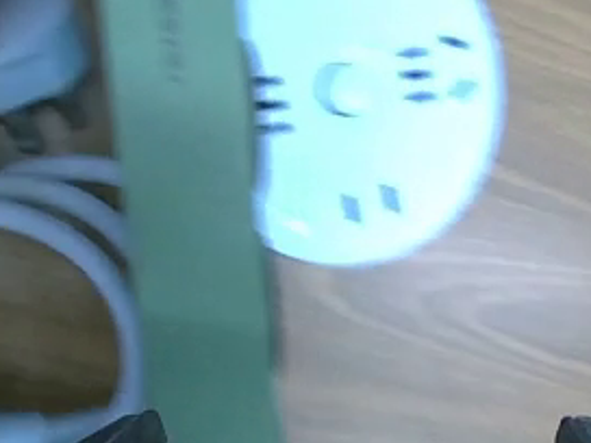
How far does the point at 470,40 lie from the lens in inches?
10.06

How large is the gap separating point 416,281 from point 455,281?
0.01 m

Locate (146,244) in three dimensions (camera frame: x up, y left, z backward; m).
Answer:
(-0.005, 0.030, -0.182)

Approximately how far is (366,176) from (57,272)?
9.3 centimetres

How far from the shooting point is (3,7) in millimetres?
221

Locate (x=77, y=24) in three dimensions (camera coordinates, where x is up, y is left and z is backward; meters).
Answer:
(0.048, 0.054, -0.227)

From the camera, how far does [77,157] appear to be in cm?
23.6

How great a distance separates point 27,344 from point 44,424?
2.6cm

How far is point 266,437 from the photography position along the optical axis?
7.42 inches

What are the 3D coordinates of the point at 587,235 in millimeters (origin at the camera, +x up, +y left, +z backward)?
(-5, -108, -307)

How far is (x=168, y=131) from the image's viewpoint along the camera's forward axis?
0.18 m

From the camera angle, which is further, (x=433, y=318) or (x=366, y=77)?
(x=433, y=318)

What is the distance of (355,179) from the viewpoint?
0.25m

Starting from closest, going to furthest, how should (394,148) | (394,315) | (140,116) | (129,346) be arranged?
1. (140,116)
2. (129,346)
3. (394,148)
4. (394,315)

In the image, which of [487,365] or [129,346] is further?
[487,365]

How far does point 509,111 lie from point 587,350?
0.311ft

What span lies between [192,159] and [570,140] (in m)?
0.17

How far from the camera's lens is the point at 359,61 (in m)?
0.24

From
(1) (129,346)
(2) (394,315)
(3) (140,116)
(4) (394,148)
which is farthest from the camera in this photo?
(2) (394,315)

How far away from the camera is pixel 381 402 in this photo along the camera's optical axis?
0.28 m

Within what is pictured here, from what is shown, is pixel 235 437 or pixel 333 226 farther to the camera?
pixel 333 226

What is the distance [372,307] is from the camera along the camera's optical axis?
0.927 ft
